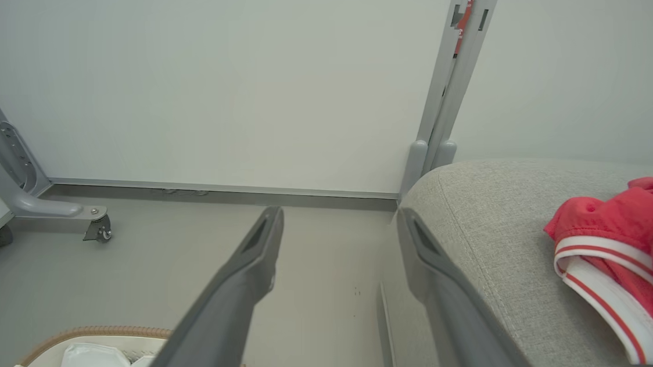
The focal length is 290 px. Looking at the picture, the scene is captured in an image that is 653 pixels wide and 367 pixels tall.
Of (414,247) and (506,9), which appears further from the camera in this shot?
(506,9)

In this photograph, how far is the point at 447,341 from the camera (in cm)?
6.4

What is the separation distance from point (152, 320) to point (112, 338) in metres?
0.169

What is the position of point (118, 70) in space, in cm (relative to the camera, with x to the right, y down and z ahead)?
(-41.4, -22.6, 56.7)

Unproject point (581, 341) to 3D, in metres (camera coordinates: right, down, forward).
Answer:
(0.180, 0.112, 0.189)

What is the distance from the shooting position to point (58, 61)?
0.556 metres

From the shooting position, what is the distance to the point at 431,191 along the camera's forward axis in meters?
0.375

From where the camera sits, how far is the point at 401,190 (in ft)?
2.378

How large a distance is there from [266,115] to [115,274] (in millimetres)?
472

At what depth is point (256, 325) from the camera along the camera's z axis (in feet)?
1.740

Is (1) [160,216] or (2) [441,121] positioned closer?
(2) [441,121]

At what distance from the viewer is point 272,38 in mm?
532

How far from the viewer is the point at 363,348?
0.505m

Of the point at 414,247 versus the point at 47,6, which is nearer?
the point at 414,247

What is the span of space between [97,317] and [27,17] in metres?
0.579

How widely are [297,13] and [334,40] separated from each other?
8.0 cm

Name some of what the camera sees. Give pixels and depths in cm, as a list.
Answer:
- clothing [638, 255]: 17.7 cm
- seat [510, 245]: 26.5 cm

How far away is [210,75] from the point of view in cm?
57.3
